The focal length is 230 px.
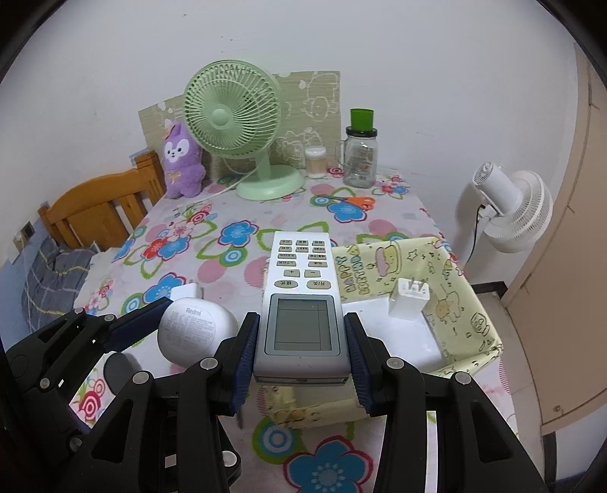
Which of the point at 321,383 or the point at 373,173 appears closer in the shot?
the point at 321,383

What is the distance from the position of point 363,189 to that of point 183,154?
47.0cm

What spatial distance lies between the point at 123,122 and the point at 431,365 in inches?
37.33

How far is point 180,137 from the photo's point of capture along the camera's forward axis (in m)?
0.506

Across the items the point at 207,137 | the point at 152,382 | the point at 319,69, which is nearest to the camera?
the point at 152,382

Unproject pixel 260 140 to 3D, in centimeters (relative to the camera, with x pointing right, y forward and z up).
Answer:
(-7.8, 40.0, 22.8)

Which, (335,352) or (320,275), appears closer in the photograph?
(335,352)

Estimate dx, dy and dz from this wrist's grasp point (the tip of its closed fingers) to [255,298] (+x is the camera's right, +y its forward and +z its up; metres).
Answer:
(-0.066, 0.189, -0.018)

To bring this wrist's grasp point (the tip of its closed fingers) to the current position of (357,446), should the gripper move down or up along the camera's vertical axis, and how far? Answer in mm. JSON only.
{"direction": "down", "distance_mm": 148}

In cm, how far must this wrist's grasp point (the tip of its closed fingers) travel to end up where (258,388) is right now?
15.2

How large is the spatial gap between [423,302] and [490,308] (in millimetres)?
1232

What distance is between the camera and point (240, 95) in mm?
317

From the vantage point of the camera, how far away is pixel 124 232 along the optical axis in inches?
30.41

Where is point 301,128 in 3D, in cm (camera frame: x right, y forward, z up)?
(-0.1, 55.8, 35.2)

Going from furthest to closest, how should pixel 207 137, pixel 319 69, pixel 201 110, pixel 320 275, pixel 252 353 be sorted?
pixel 319 69 > pixel 207 137 > pixel 201 110 > pixel 320 275 > pixel 252 353

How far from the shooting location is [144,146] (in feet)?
1.828

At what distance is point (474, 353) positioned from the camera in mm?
161

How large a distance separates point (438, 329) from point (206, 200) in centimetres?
56.2

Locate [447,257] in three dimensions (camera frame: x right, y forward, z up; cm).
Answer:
(15.6, 21.4, 0.2)

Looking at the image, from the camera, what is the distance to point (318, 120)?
21.33 inches

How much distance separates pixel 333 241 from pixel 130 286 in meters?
0.386

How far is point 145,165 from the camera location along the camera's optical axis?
1.845 feet

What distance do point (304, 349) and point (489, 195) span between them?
689mm

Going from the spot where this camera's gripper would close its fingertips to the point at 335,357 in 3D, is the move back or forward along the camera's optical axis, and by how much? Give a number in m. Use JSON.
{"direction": "back", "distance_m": 0.032}

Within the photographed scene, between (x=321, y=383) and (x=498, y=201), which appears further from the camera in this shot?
(x=498, y=201)

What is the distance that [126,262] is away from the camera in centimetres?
40.1

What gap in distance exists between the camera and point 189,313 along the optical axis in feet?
0.400
